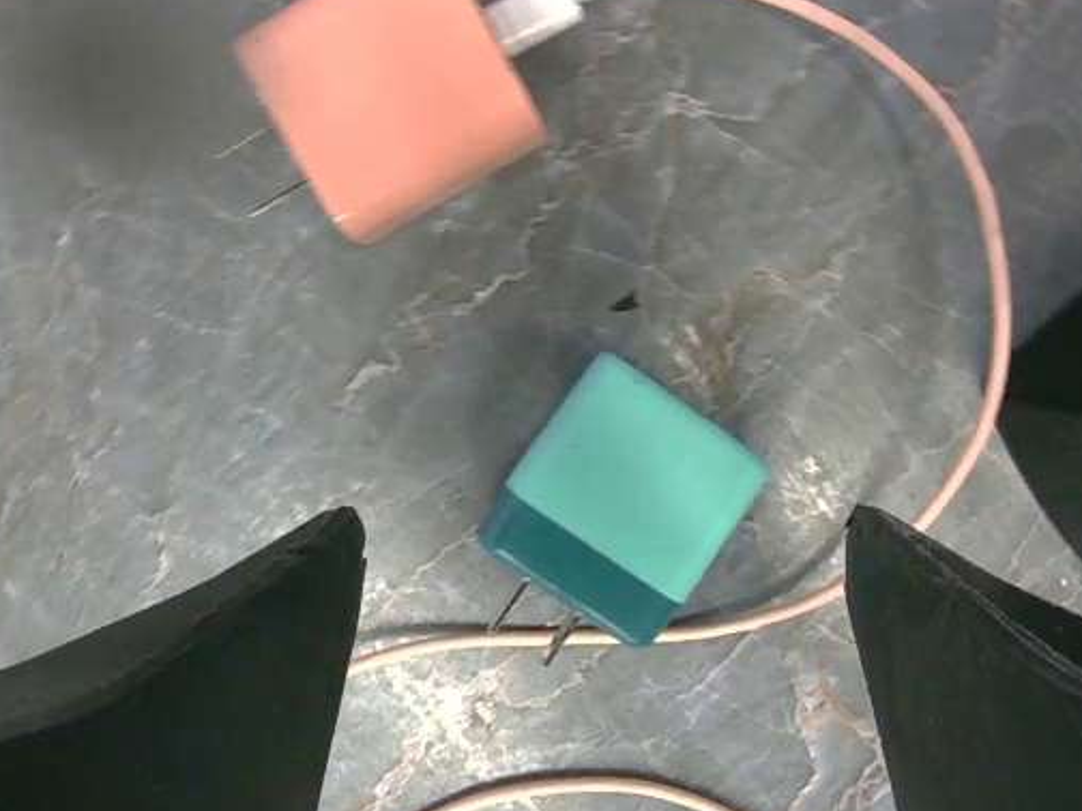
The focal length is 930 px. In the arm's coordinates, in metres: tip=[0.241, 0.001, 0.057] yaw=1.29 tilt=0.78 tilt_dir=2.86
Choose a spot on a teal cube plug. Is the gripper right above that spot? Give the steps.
Teal cube plug: pixel (634, 490)
Going straight down, the gripper lands at: (606, 504)
Error right in the picture ≈ 0.005 m
Error up in the picture ≈ 0.003 m
Picture right, in the arm's axes = (cos(yaw), sin(yaw)) = (cos(1.29), sin(1.29)) = (0.277, 0.961)
Picture up, in the arm's axes = (-sin(yaw), cos(yaw)) = (-0.961, 0.277)
Move = error right × picture right + error up × picture up = 0.005 × (0.277, 0.961) + 0.003 × (-0.961, 0.277) = (-0.001, 0.006) m
New position = tip + move = (0.241, 0.001) + (-0.001, 0.006) = (0.240, 0.007) m
Length of the move = √((-0.001)² + 0.006²) = 0.006 m
Lined up (within 0.02 m)? 0.006 < 0.02, so yes
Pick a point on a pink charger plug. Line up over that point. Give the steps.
Pink charger plug: pixel (389, 82)
Going straight down, the gripper lands at: (606, 504)
Error right in the picture ≈ -0.036 m
Error up in the picture ≈ 0.076 m
Picture right, in the arm's axes = (cos(yaw), sin(yaw)) = (cos(1.29), sin(1.29)) = (0.277, 0.961)
Picture up, in the arm's axes = (-sin(yaw), cos(yaw)) = (-0.961, 0.277)
Move = error right × picture right + error up × picture up = -0.036 × (0.277, 0.961) + 0.076 × (-0.961, 0.277) = (-0.083, -0.014) m
New position = tip + move = (0.241, 0.001) + (-0.083, -0.014) = (0.158, -0.013) m
Length of the move = √((-0.083)² + (-0.014)²) = 0.084 m
Lined up already (within 0.02 m)? 0.084 ≥ 0.02, so no
